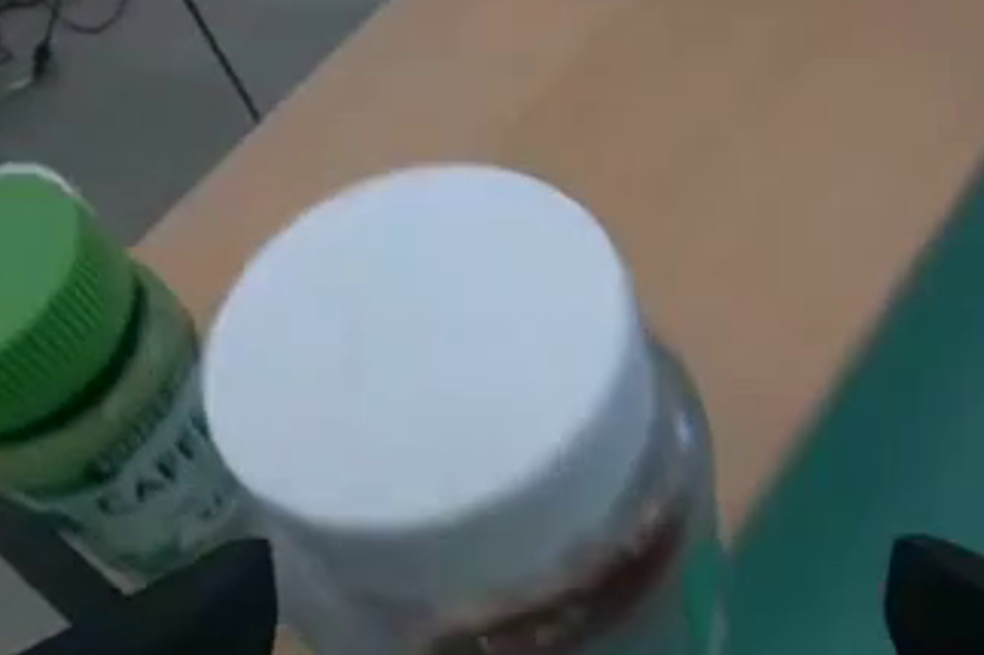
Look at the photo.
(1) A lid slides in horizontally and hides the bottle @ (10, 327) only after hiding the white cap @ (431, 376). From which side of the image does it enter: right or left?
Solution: right
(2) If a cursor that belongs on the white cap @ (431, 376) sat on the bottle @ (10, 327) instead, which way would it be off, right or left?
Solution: left
